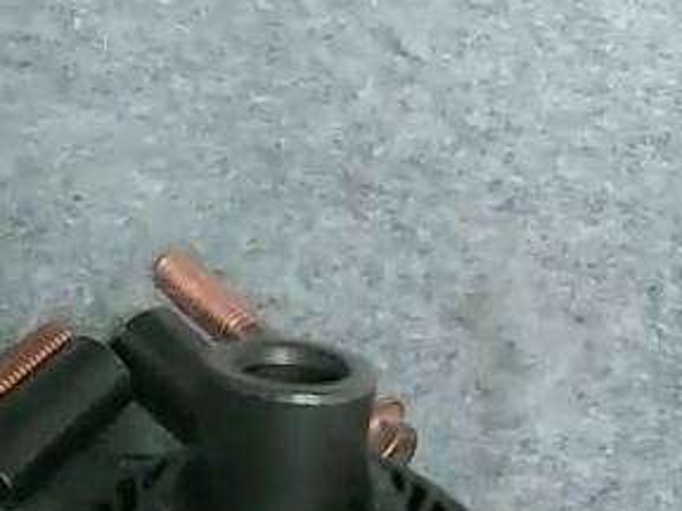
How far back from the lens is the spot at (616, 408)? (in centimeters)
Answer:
The spot at (616, 408) is at a depth of 23.7 centimeters.
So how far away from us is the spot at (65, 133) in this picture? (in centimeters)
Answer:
The range from the camera to the spot at (65, 133) is 27.8 centimeters.
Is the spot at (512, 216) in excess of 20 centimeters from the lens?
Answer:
Yep.
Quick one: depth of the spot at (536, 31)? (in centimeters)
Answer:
From the look of it, the spot at (536, 31) is 33.1 centimeters from the camera.
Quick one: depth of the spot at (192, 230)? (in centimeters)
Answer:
The spot at (192, 230) has a depth from the camera of 26.0 centimeters.
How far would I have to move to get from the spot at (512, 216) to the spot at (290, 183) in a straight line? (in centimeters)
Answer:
The 3D distance between the spot at (512, 216) and the spot at (290, 183) comes to 5.8 centimeters.
